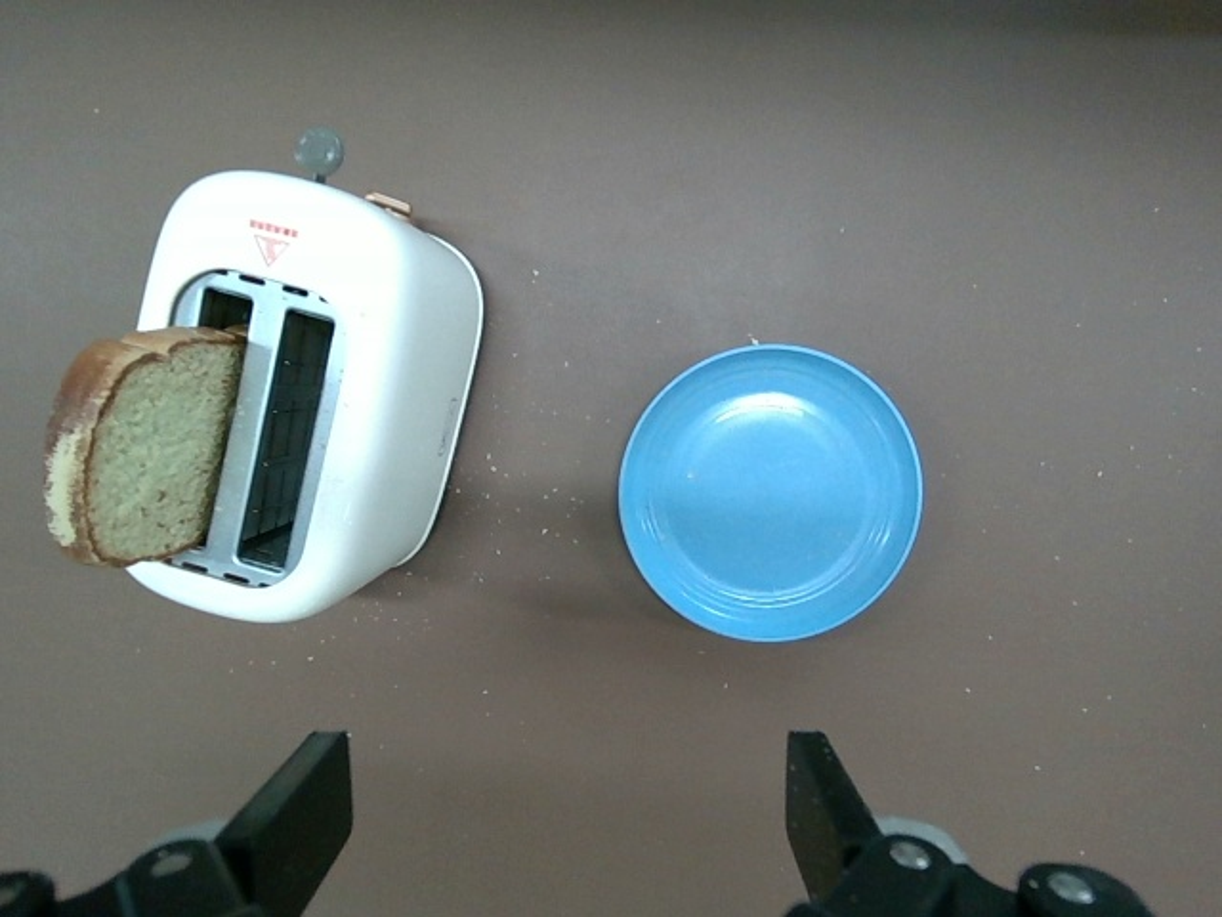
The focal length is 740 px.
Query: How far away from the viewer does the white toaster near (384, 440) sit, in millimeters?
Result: 367
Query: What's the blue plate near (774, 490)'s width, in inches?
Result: 7.8
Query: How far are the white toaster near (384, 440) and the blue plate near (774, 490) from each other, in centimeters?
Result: 26.0
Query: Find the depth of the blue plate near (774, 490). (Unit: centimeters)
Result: 50.0
